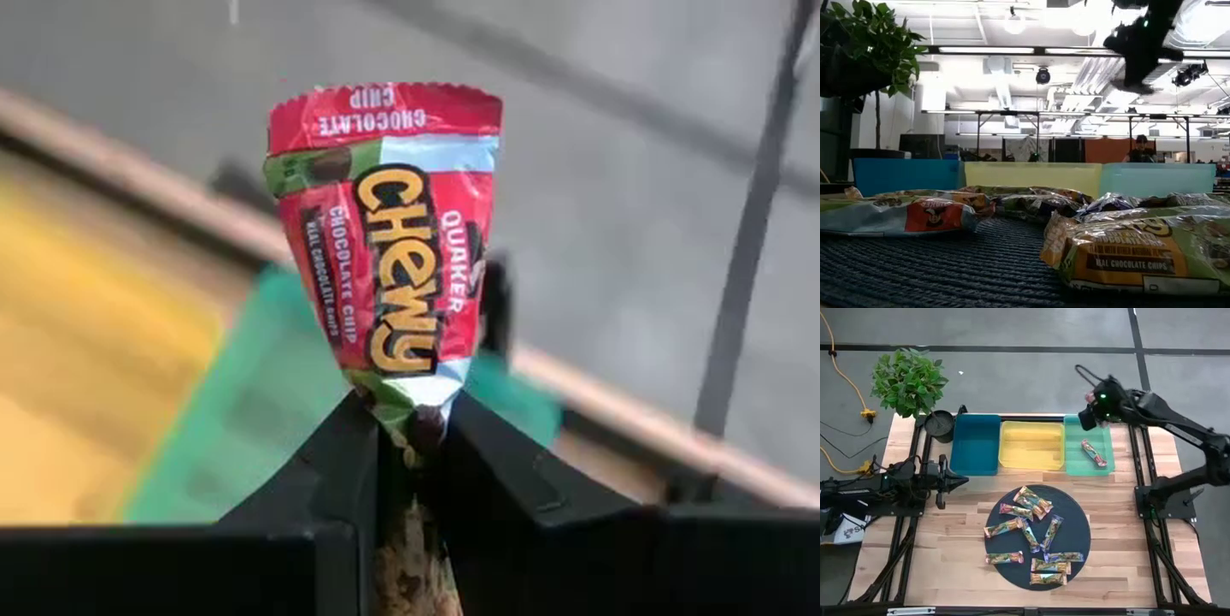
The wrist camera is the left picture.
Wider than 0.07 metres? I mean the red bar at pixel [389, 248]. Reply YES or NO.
NO
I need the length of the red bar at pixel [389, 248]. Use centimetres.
approx. 4.7 centimetres
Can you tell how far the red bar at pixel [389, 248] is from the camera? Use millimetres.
approx. 83 millimetres
